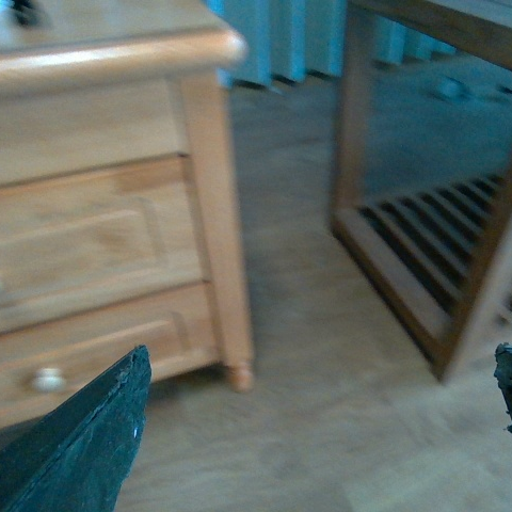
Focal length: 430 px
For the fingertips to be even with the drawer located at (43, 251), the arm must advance 9 in.
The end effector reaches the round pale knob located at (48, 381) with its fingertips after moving 10 in to the left, 10 in down and 10 in forward.
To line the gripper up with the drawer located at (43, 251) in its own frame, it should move 8 in to the left and 4 in down.
